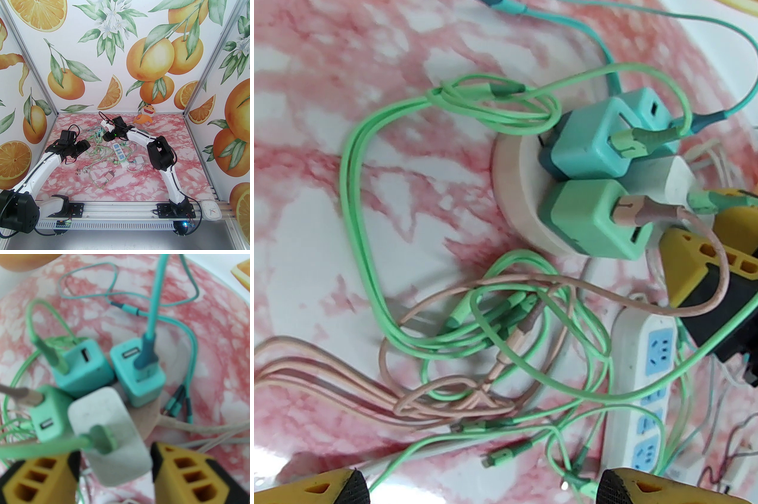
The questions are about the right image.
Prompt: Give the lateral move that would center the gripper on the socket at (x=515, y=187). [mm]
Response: 31 mm right.

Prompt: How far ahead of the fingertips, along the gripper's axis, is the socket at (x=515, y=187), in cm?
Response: Looks like 15.1 cm.

